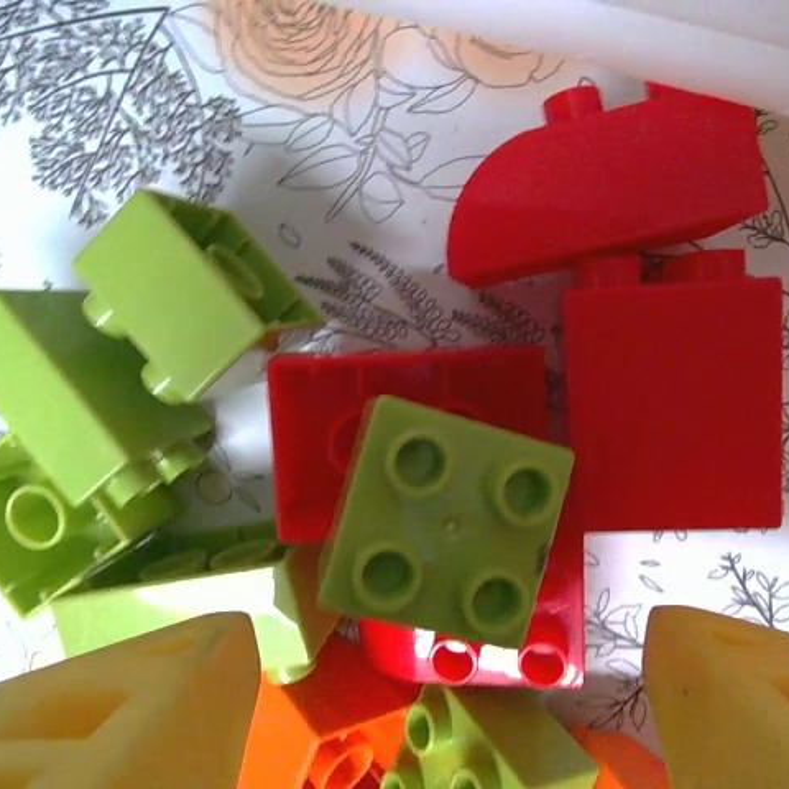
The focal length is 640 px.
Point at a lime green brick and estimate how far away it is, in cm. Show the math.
Location: (447, 516)
Endpoints: (415, 628), (473, 422)
Apparent size = sqrt((473 - 415)^2 + (628 - 422)^2) = 214 px
Physical size ≈ 3.0 cm
Distance from the camera = focal length * physical size / apparent size = 640 * 3.0 / 214 = 9.0 cm
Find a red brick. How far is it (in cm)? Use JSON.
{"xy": [306, 444], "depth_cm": 11.2}
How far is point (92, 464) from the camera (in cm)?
11.2
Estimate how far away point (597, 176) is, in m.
0.09
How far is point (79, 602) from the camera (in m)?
0.12
